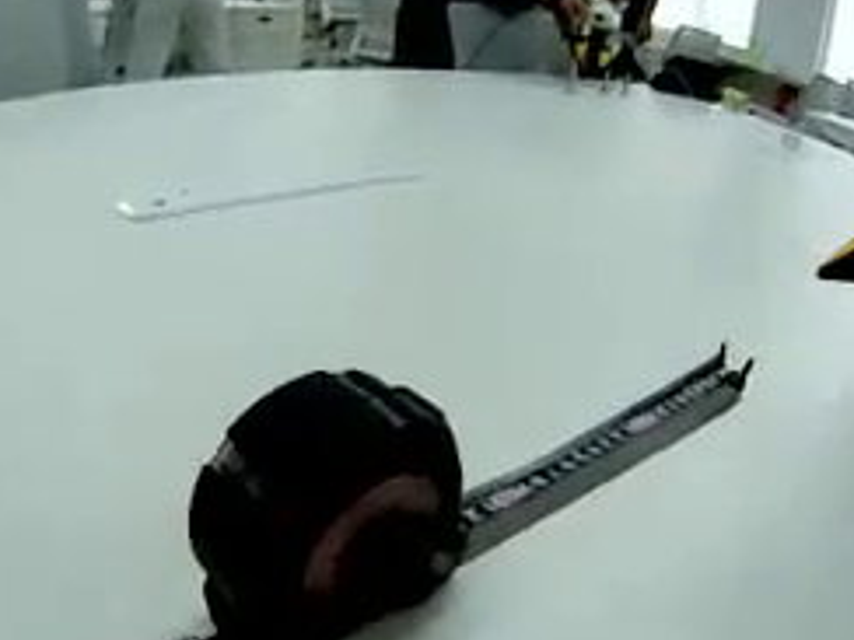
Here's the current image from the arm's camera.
Does the case at (323, 515) fit in 0.063 meters of space side to side?
1: Yes 2: No
2: No
Give me the range from the camera to the case at (323, 515).
1: 0.10 meters 2: 0.20 meters
2: 0.20 meters
